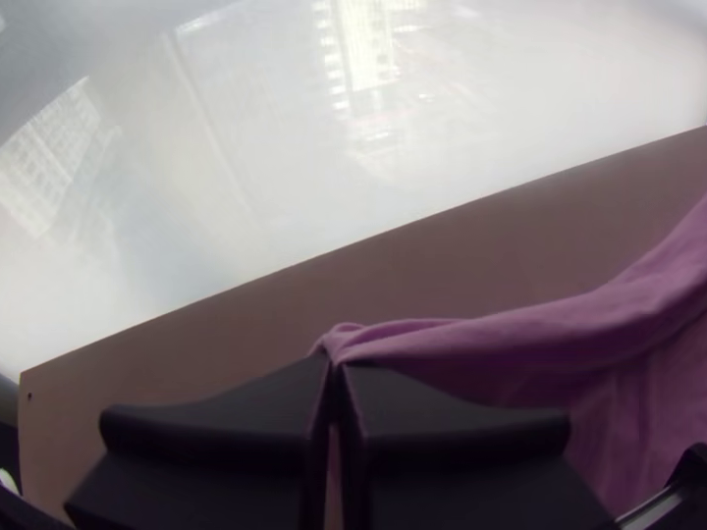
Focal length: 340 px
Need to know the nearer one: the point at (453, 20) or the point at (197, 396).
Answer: The point at (197, 396).
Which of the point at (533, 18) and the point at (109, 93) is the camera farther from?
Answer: The point at (533, 18).
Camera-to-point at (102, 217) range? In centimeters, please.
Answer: Roughly 26.1 centimeters.
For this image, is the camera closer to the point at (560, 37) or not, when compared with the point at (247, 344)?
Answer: No.
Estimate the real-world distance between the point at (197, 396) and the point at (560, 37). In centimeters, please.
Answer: Roughly 47.5 centimeters.
